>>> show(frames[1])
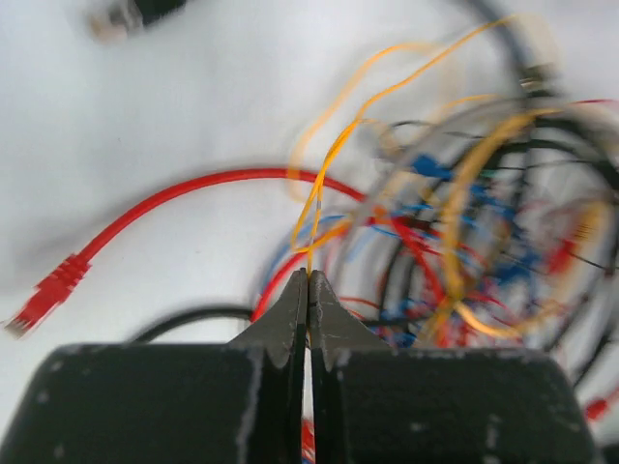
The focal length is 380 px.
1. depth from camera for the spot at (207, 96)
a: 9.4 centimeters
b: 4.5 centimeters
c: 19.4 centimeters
c: 19.4 centimeters
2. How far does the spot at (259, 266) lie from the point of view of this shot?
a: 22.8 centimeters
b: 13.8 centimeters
a: 22.8 centimeters
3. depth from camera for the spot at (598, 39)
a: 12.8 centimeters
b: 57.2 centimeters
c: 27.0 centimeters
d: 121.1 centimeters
c: 27.0 centimeters
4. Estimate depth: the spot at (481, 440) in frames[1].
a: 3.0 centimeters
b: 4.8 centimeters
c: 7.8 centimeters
a: 3.0 centimeters
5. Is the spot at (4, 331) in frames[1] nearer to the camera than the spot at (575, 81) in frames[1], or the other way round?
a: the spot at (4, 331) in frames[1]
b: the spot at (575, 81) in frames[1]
a: the spot at (4, 331) in frames[1]
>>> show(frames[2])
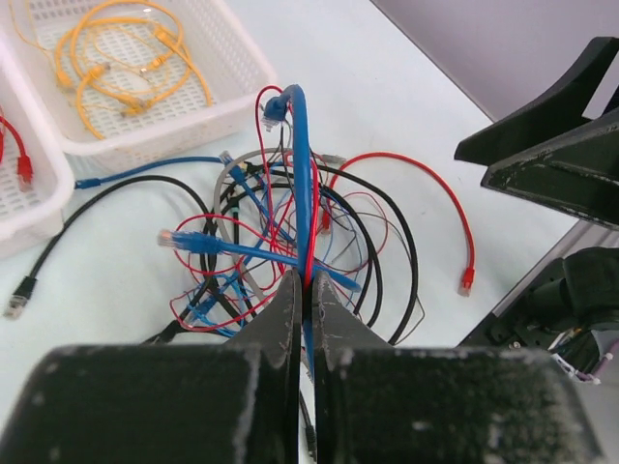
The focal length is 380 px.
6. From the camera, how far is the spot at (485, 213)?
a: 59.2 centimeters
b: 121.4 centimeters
a: 59.2 centimeters
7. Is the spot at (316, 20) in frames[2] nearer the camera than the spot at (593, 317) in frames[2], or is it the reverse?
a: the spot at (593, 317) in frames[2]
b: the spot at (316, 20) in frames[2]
a: the spot at (593, 317) in frames[2]
